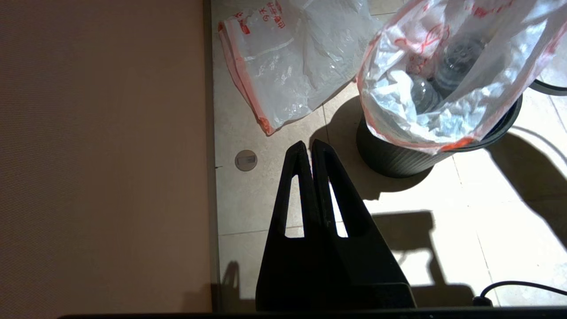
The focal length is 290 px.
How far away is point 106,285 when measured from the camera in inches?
10.38

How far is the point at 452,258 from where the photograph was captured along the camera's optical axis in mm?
674

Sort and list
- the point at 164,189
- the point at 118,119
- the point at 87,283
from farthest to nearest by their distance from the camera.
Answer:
the point at 164,189 > the point at 118,119 > the point at 87,283

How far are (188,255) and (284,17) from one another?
789mm

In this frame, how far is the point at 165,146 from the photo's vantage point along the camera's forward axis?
449 mm

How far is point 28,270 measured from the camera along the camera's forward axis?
0.638ft

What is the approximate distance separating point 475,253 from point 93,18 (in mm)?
830

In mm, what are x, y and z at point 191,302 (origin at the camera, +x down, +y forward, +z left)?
(236, 490, 156)

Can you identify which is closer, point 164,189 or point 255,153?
point 164,189

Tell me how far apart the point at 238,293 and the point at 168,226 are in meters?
0.333

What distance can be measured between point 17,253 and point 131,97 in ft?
0.719

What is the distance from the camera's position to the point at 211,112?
82.9cm

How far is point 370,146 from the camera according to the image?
0.665 meters

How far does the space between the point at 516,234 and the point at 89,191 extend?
0.853 meters

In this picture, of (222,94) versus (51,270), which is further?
(222,94)

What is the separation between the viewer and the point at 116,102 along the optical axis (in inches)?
12.47

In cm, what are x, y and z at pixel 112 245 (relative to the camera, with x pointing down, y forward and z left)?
(7.9, 27.9, 16.5)

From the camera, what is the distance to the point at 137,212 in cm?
33.4

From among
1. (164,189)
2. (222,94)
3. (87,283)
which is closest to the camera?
(87,283)

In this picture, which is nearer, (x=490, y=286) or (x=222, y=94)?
(x=490, y=286)

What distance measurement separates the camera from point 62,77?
237mm

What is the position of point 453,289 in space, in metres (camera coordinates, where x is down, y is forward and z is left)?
(0.286, 0.654, -0.388)

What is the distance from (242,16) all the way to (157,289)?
873 millimetres
